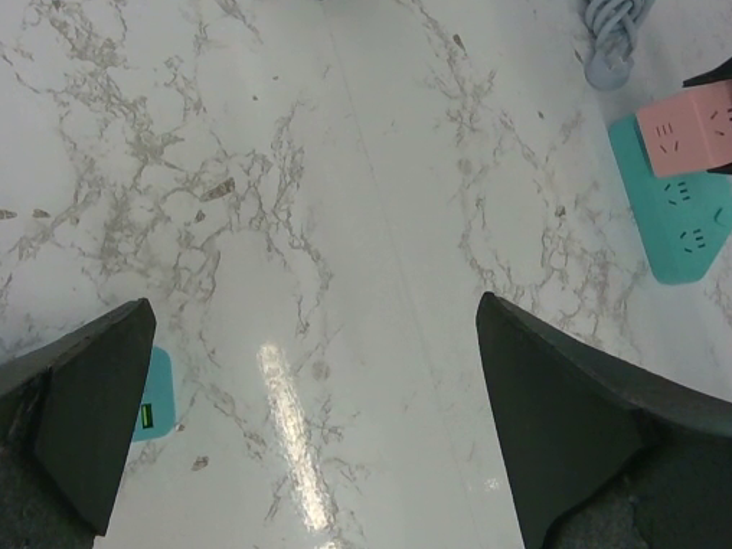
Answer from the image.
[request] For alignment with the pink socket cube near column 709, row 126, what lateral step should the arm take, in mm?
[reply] 278 millimetres right
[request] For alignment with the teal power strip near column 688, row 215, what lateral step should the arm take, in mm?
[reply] 312 millimetres right
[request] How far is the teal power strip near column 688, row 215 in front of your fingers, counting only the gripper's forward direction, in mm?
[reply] 236 millimetres
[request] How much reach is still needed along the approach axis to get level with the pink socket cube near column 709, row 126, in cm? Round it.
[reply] 23 centimetres
